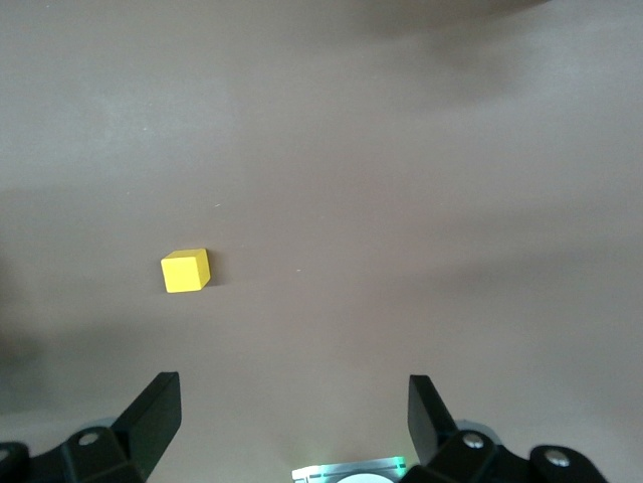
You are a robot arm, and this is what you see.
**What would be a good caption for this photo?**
A robot gripper's view of a lone yellow cube on a bare grey surface.

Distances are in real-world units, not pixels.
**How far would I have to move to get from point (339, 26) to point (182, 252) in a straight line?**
38.1 centimeters

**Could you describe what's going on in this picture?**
A small yellow cube sits by itself on a plain, greyish surface with soft shadows across it. Two black gripper fingers reach in from the bottom corners, and a shiny object with a bright, greenish glow pokes in at the bottom edge between them.

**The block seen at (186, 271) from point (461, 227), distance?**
39.8 centimeters

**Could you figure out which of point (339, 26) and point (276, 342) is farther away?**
point (276, 342)

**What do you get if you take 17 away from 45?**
28

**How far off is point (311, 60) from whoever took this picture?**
51.9 centimeters

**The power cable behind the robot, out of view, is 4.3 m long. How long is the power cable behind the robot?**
The power cable is 4.3 m long.

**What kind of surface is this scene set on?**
A plain, smooth greyish surface

